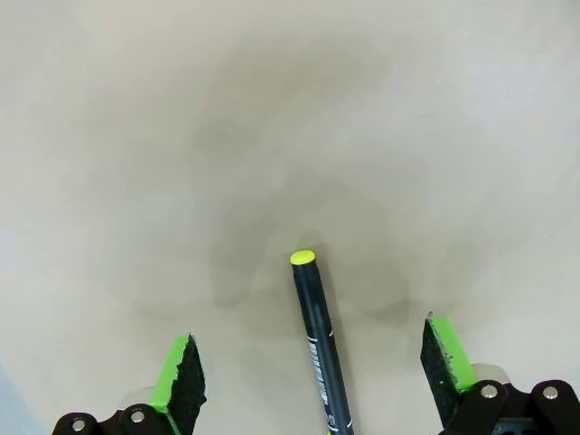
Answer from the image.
What is the distance between the camera and the point at (524, 418)?
(1) 17.2 cm (2) 2.0 cm (3) 8.4 cm (4) 4.1 cm
Answer: (3) 8.4 cm
20 cm: is the point at (335, 143) farther than that from the camera?
(1) No (2) Yes
Answer: (1) No
Taking 6.2 cm as the threshold, is the point at (450, 238) beyond it from the camera?
(1) Yes (2) No
Answer: (1) Yes
What's the distance to the point at (346, 226) from the camera position?
(1) 28.8 cm (2) 15.2 cm
Answer: (2) 15.2 cm
Let me check the distance from the point at (406, 269) to the point at (335, 143).
(1) 5.7 cm (2) 3.4 cm
Answer: (1) 5.7 cm
Which is closer to the camera if you compare the point at (44, 365) and the point at (329, 277)?
(1) the point at (329, 277) (2) the point at (44, 365)
Answer: (1) the point at (329, 277)
